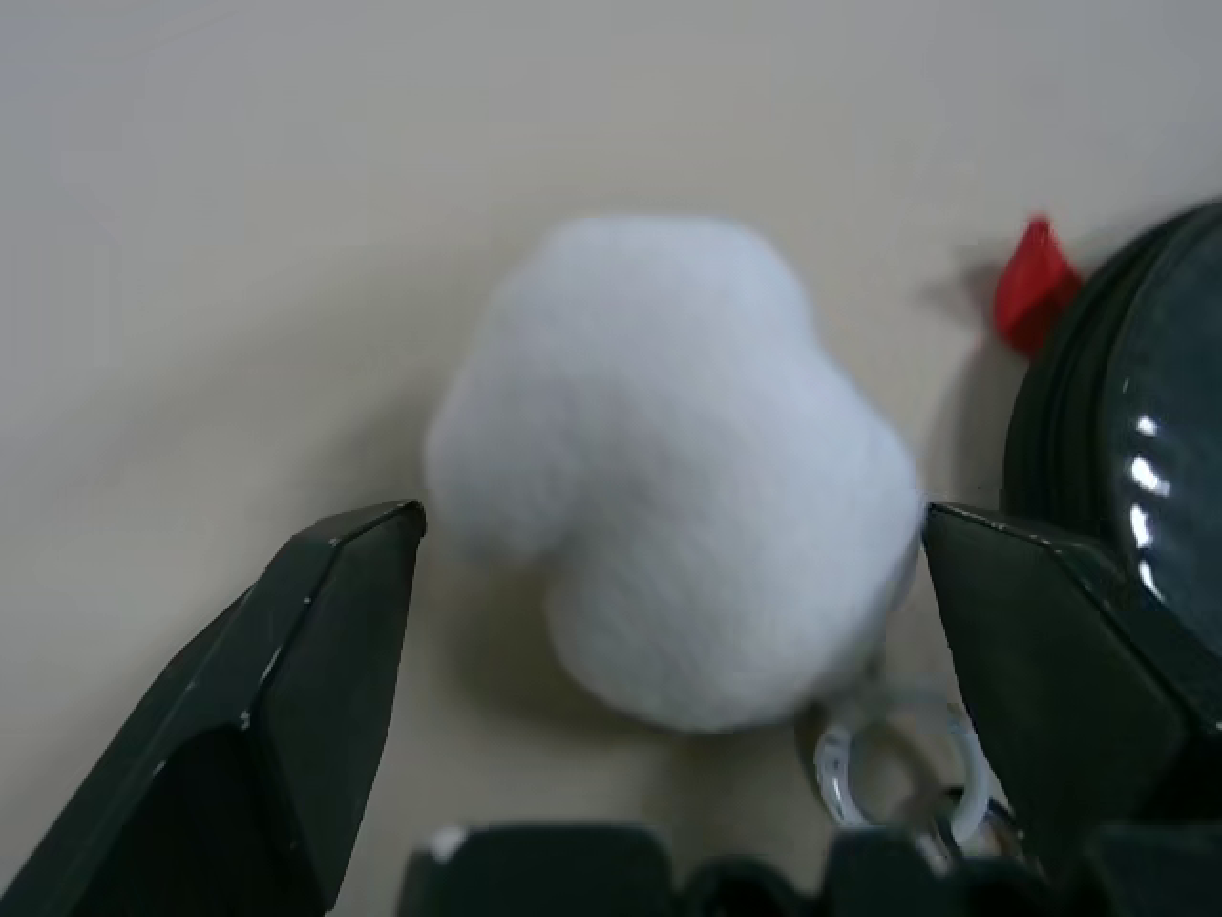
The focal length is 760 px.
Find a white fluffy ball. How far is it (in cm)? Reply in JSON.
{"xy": [671, 469], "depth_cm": 7.8}
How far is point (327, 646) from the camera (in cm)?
6.9
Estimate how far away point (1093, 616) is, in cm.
6.8
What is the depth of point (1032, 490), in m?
0.122
